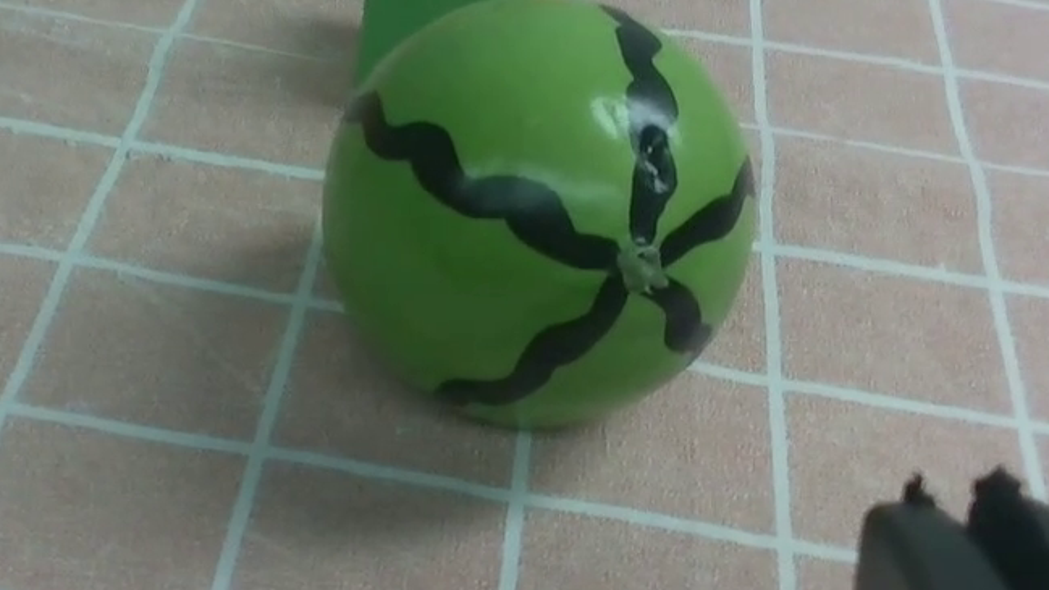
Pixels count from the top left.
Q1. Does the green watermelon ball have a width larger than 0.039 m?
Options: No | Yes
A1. Yes

